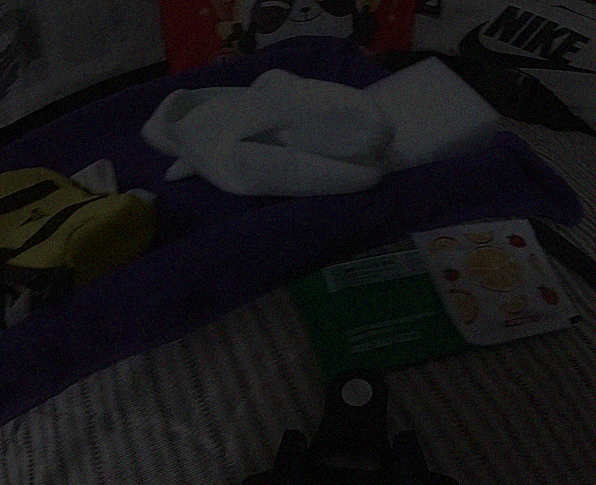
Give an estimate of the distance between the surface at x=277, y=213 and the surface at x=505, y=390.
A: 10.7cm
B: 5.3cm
A

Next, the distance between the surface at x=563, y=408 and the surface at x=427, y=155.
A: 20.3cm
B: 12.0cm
B

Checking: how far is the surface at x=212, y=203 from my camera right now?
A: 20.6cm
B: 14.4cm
A

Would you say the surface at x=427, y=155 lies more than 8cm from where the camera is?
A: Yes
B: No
A

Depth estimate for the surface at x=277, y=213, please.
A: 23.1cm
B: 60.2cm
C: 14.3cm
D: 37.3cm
C

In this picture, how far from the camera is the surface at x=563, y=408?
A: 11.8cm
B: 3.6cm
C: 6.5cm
A

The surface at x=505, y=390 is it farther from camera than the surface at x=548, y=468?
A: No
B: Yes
B

